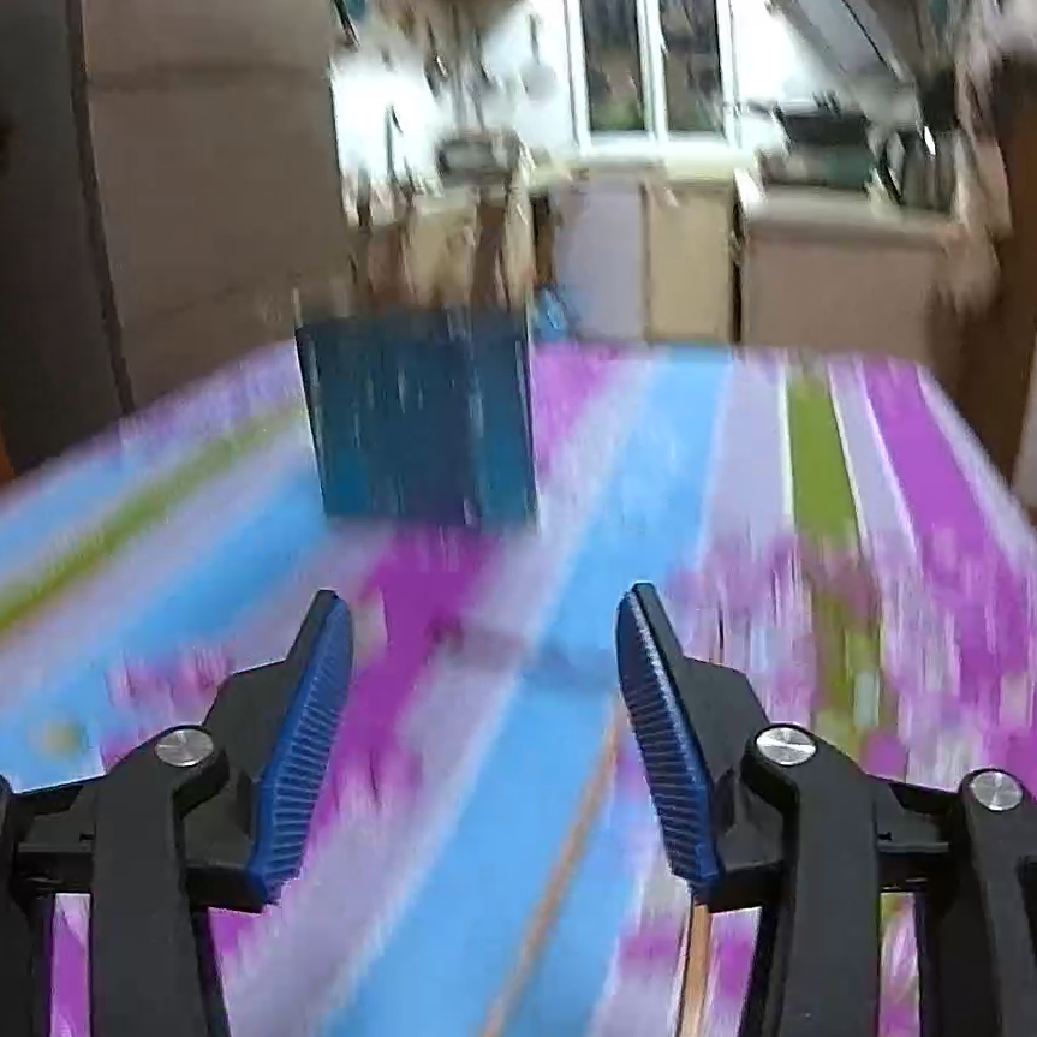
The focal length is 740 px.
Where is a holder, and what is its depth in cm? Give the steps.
Pixel: (421, 428)
Endpoints: (309, 425), (531, 415)
Size in pixels = sqrt((531 - 309)**2 + (425 - 415)**2) = 222 px
True size ~ 14.2 cm
Depth = focal length * true size / size in pixels = 740 * 14.2 / 222 = 47.3 cm
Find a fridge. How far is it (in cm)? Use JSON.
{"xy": [148, 49], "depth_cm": 86.6}
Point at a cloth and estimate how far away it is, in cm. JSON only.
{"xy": [905, 674], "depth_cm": 28.6}
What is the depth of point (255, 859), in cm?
6.3
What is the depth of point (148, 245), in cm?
93.2
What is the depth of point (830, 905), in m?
0.050
